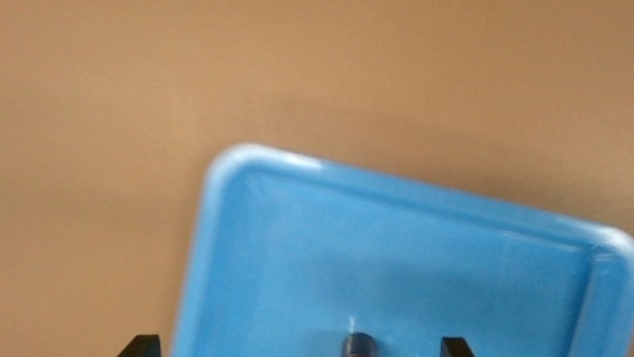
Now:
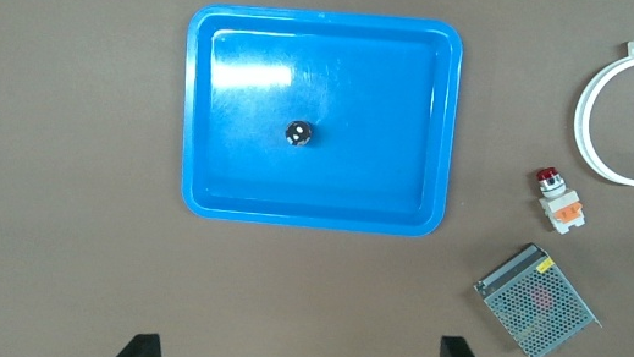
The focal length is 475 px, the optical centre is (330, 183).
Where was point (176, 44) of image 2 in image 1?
[188, 185]
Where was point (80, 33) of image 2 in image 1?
[48, 144]
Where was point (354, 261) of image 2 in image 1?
out of view
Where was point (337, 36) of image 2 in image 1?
[441, 216]
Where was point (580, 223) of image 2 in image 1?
out of view
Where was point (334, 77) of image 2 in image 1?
[424, 276]
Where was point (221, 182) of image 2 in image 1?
out of view
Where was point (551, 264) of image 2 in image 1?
out of view
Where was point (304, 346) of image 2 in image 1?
out of view
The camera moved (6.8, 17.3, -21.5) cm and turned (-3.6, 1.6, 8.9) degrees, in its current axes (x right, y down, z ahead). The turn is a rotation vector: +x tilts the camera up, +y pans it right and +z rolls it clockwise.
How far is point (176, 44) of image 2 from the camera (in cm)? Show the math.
Same point in image 1: (188, 185)
Lens distortion: small
Corrected for the turn = (188, 185) rotated by (3.6, -1.6, -8.9) degrees = (173, 178)
Disparity in y = 178 - 44 = 134 px
Pixels from centre = 178 - 183 = -5 px
Depth = (focal length * move down - pixels from centre * move ahead) / disparity = (475 * 17.3 - (-5) * (-21.5)) / 134 = (8217.5 - 107.5) / 134 = 8110 / 134 = 60.5 cm
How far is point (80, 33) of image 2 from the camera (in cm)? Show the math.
Same point in image 1: (48, 144)
Lens distortion: small
Corrected for the turn = (48, 144) rotated by (3.6, -1.6, -8.9) degrees = (23, 159)
Disparity in y = 159 - 33 = 126 px
Pixels from centre = 159 - 183 = -24 px
Depth = (focal length * move down - pixels from centre * move ahead) / disparity = (475 * 17.3 - (-24) * (-21.5)) / 126 = (8217.5 - 516) / 126 = 7701.5 / 126 = 61.1 cm
